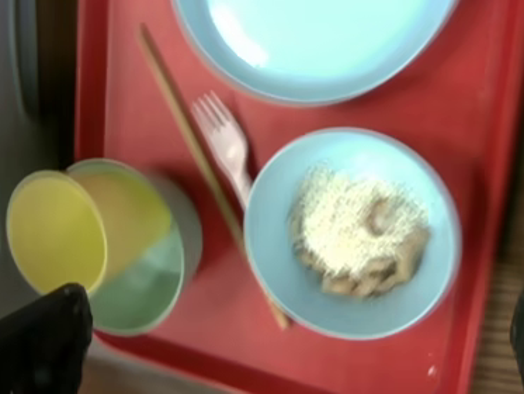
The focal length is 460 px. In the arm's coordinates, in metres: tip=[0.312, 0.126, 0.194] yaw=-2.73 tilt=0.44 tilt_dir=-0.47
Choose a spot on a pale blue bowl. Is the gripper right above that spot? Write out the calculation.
Pale blue bowl: pixel (358, 152)
Spot straight below the gripper: (390, 172)
Offset right in the picture ≈ -0.018 m
Offset up in the picture ≈ 0.011 m
Picture right, in the arm's axes = (cos(yaw), sin(yaw)) = (cos(-2.73), sin(-2.73)) = (-0.916, -0.400)
Picture up, in the arm's axes = (-sin(yaw), cos(yaw)) = (0.400, -0.916)
Move = offset right · picture right + offset up · picture up = -0.018 · (-0.916, -0.400) + 0.011 · (0.400, -0.916) = (0.021, -0.003) m
Goal = tip + move = (0.312, 0.126) + (0.021, -0.003) = (0.333, 0.123) m
Distance to move = √(0.021² + (-0.003)²) = 0.021 m
Lined up (within 0.02 m)? 0.021 ≥ 0.02, so no
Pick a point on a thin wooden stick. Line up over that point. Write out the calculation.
Thin wooden stick: pixel (156, 62)
Spot straight below the gripper: (390, 172)
Offset right in the picture ≈ -0.170 m
Offset up in the picture ≈ 0.066 m
Picture right, in the arm's axes = (cos(yaw), sin(yaw)) = (cos(-2.73), sin(-2.73)) = (-0.916, -0.400)
Picture up, in the arm's axes = (-sin(yaw), cos(yaw)) = (0.400, -0.916)
Move = offset right · picture right + offset up · picture up = -0.170 · (-0.916, -0.400) + 0.066 · (0.400, -0.916) = (0.182, 0.008) m
Goal = tip + move = (0.312, 0.126) + (0.182, 0.008) = (0.494, 0.134) m
Distance to move = √(0.182² + 0.008²) = 0.182 m
Lined up before moving (within 0.02 m)? 0.182 ≥ 0.02, so no
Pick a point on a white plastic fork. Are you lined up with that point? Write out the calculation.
White plastic fork: pixel (215, 120)
Spot straight below the gripper: (390, 172)
Offset right in the picture ≈ -0.120 m
Offset up in the picture ≈ 0.026 m
Picture right, in the arm's axes = (cos(yaw), sin(yaw)) = (cos(-2.73), sin(-2.73)) = (-0.916, -0.400)
Picture up, in the arm's axes = (-sin(yaw), cos(yaw)) = (0.400, -0.916)
Move = offset right · picture right + offset up · picture up = -0.120 · (-0.916, -0.400) + 0.026 · (0.400, -0.916) = (0.120, 0.024) m
Goal = tip + move = (0.312, 0.126) + (0.120, 0.024) = (0.432, 0.150) m
Distance to move = √(0.120² + 0.024²) = 0.122 m
Lined up (within 0.02 m)? 0.122 ≥ 0.02, so no
